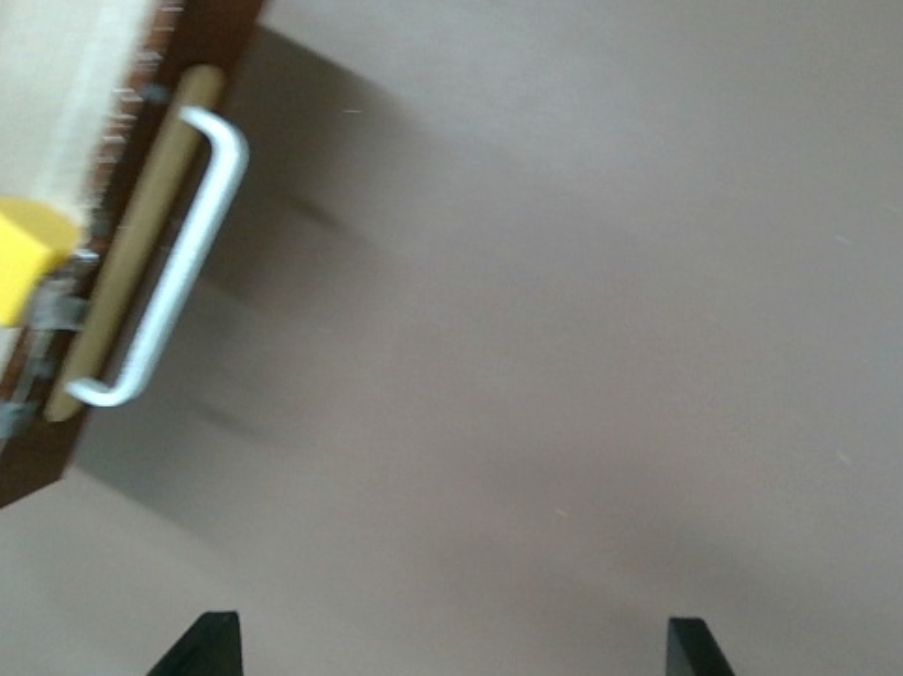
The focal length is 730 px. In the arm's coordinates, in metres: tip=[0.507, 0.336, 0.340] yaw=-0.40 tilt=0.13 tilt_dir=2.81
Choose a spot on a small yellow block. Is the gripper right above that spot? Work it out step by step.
Small yellow block: pixel (2, 242)
Where the gripper would land: (554, 394)
Gap right in the image ~ -0.265 m
Gap up in the image ~ 0.102 m
Image right, in the arm's axes = (cos(yaw), sin(yaw)) = (cos(-0.40), sin(-0.40)) = (0.921, -0.389)
Image up, in the arm's axes = (-sin(yaw), cos(yaw)) = (0.389, 0.921)
Move = gap right * image right + gap up * image up = -0.265 * (0.921, -0.389) + 0.102 * (0.389, 0.921) = (-0.204, 0.197) m
New position = tip + move = (0.507, 0.336) + (-0.204, 0.197) = (0.303, 0.533) m
Distance to move = sqrt((-0.204)**2 + 0.197**2) = 0.284 m
Lined up (within 0.02 m)? 0.284 >= 0.02, so no
